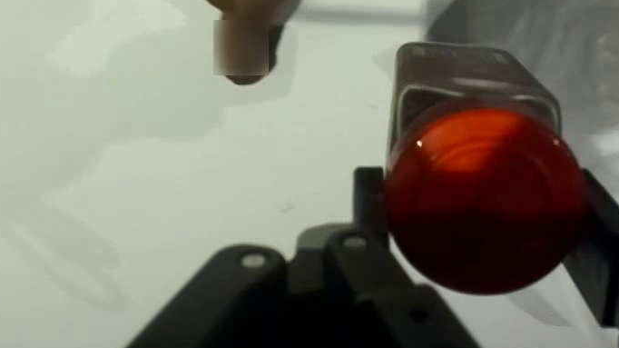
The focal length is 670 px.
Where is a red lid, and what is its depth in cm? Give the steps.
Location: (484, 179)
Opposite edges: (387, 209), (585, 192)
Span in pixels = sqrt((585 - 387)**2 + (209 - 192)**2) = 199 px
True span ~ 4.4 cm
Distance from the camera = focal length * true span / span in pixels = 670 * 4.4 / 199 = 14.8 cm
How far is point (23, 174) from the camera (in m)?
0.46
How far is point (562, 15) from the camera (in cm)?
34.6
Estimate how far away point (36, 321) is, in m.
0.52
